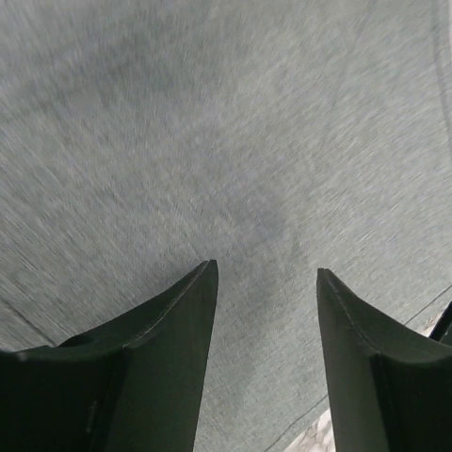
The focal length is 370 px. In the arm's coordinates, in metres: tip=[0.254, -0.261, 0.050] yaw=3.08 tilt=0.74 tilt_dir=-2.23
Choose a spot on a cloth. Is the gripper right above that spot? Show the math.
Cloth: at (271, 138)
Spot straight below the gripper: (236, 252)
Gap right in the image ≈ 0.018 m
Gap up in the image ≈ 0.052 m
Image right, in the arm's axes = (cos(yaw), sin(yaw)) = (cos(3.08), sin(3.08)) = (-0.998, 0.062)
Image up, in the arm's axes = (-sin(yaw), cos(yaw)) = (-0.062, -0.998)
Move = gap right × image right + gap up × image up = 0.018 × (-0.998, 0.062) + 0.052 × (-0.062, -0.998) = (-0.021, -0.051) m
Target = tip + move = (0.254, -0.261) + (-0.021, -0.051) = (0.233, -0.312) m
Distance to move = √((-0.021)² + (-0.051)²) = 0.055 m
Lined up (within 0.02 m)? 0.055 ≥ 0.02, so no
